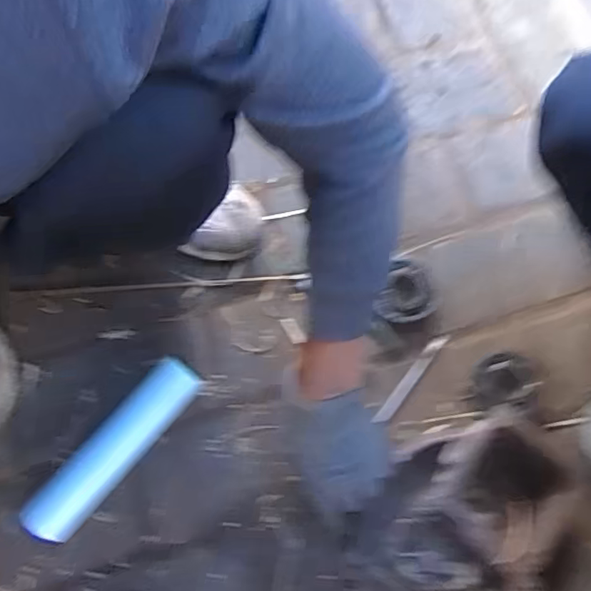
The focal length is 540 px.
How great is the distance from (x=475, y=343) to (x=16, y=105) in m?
0.565

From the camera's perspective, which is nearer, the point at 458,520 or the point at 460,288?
the point at 458,520

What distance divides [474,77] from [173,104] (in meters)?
0.612

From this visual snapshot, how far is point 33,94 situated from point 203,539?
1.765 ft

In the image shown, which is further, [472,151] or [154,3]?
[472,151]

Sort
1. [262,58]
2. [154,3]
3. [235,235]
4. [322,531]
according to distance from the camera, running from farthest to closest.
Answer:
1. [235,235]
2. [322,531]
3. [262,58]
4. [154,3]

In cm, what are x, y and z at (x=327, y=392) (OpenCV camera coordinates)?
(3.0, 9.0, 50.3)

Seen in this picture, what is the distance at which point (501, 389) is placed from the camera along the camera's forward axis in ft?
2.014

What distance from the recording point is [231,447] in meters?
0.619

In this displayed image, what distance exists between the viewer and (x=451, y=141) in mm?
707

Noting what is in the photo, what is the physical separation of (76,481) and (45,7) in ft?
1.768

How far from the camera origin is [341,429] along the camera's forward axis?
495 mm

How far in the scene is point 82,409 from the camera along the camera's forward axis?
2.117 feet

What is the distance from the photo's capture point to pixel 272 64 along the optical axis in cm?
25.1

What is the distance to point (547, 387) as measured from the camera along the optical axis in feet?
2.056

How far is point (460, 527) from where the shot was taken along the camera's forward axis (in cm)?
52.6

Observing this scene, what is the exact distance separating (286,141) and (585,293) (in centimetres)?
47.0

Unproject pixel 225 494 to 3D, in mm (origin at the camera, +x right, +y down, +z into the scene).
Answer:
(-78, 224, 608)

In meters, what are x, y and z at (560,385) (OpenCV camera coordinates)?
(0.308, 0.104, 0.628)

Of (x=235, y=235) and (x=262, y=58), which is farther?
(x=235, y=235)

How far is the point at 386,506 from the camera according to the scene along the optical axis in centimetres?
54.0

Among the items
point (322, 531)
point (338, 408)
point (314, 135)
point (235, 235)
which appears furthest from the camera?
point (235, 235)

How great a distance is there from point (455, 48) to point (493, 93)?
0.270 ft
